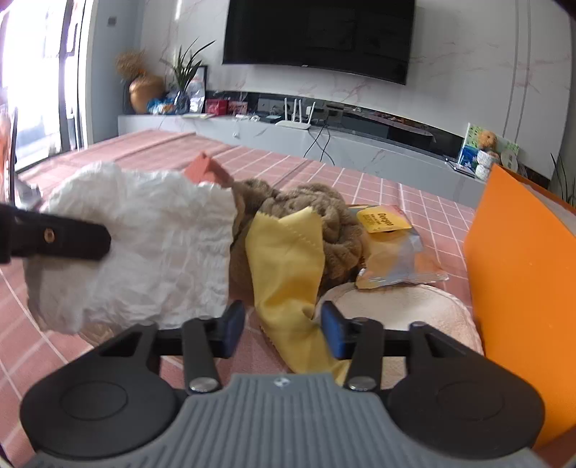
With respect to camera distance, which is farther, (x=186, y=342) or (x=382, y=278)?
(x=382, y=278)

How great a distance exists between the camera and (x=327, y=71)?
1390 mm

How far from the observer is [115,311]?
0.357 ft

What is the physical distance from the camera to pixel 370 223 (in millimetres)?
242

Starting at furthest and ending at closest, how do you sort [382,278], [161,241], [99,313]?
[382,278], [161,241], [99,313]

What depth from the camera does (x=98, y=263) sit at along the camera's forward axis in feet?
0.356

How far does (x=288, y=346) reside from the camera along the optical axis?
143 millimetres

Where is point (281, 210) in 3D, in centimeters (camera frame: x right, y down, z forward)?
(-0.2, -2.4, 20.5)

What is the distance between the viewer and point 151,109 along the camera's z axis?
1.766 meters

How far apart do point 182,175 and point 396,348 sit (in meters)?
0.146

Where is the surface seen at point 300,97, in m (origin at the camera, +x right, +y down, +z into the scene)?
(0.103, -0.913, 1.532)

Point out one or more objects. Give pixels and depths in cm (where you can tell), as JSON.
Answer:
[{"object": "orange box", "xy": [522, 274]}, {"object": "brown plush toy", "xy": [324, 216]}, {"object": "yellow cloth", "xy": [288, 259], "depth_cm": 16.5}]

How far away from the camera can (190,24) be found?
1486 millimetres

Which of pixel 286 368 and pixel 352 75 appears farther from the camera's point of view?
pixel 352 75

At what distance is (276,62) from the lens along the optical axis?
4.545 feet

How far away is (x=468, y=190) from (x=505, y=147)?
1.447 feet

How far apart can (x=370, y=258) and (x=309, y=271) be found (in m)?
0.069

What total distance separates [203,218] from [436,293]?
0.599 ft
